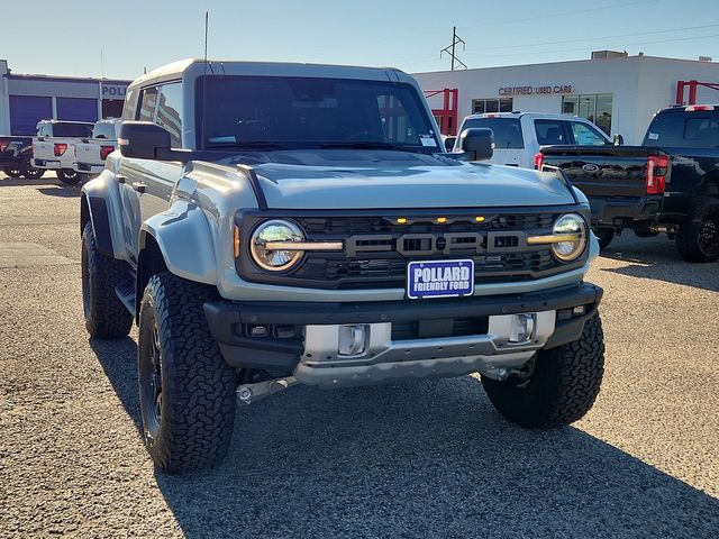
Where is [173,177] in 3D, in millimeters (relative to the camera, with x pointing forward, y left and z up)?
(4516, 989, 487)

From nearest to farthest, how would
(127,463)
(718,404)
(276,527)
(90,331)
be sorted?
1. (276,527)
2. (127,463)
3. (718,404)
4. (90,331)

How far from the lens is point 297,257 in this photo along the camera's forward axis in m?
3.43

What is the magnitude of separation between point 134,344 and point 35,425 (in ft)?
6.00

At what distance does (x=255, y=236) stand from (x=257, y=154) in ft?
3.88

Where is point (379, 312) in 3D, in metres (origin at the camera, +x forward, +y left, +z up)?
(3.43, -0.08, -0.17)

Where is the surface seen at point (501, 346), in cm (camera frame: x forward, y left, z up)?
(369, -62, -33)

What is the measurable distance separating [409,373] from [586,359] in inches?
42.9

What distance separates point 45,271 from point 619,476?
743 centimetres

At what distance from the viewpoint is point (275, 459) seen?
4078mm

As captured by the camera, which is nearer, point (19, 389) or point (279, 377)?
point (279, 377)

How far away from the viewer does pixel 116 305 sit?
6.07 metres

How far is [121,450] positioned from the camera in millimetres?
4164

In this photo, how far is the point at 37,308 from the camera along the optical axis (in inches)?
295

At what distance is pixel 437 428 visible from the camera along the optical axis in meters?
4.55

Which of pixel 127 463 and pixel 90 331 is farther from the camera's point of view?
pixel 90 331

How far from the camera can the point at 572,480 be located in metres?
3.89

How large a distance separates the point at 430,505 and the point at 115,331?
3.46m

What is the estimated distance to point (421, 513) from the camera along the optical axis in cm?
351

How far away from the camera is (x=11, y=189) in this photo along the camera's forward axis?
2336 centimetres

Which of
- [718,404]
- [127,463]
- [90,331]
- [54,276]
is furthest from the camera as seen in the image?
[54,276]

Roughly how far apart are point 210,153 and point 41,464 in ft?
5.81

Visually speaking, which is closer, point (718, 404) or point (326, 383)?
point (326, 383)
